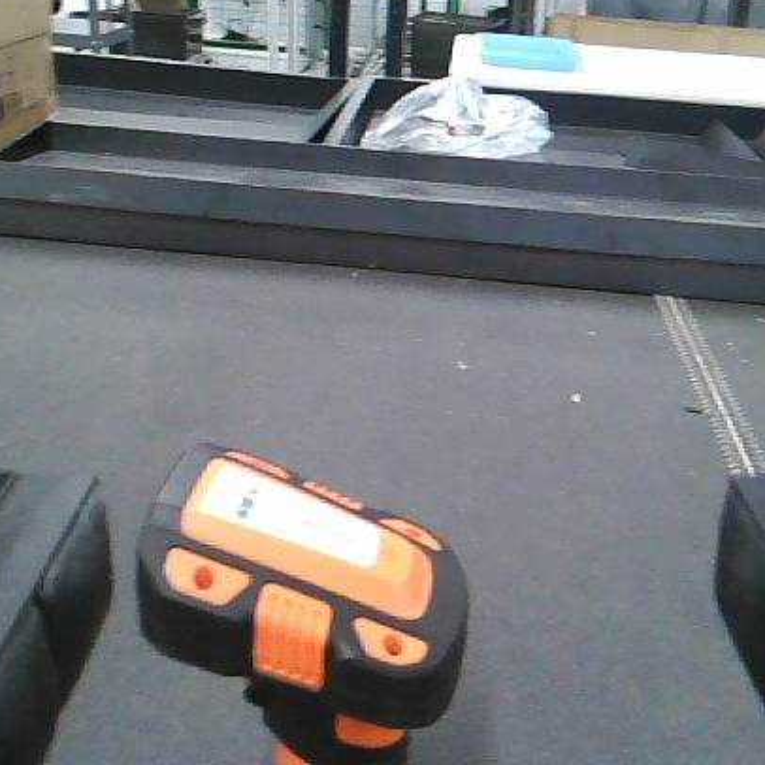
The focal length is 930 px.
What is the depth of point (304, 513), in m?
0.30
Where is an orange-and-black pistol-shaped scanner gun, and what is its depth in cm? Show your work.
Position in the image: (291, 586)
Edges: (138, 554), (453, 689)
Apparent size = √((453 − 138)² + (689 − 554)²) = 343 px
Real size ≈ 10.1 cm
Distance from the camera = focal length × real size / apparent size = 930 × 10.1 / 343 = 27.4 cm
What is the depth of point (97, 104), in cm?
170.4
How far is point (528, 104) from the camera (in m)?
1.61
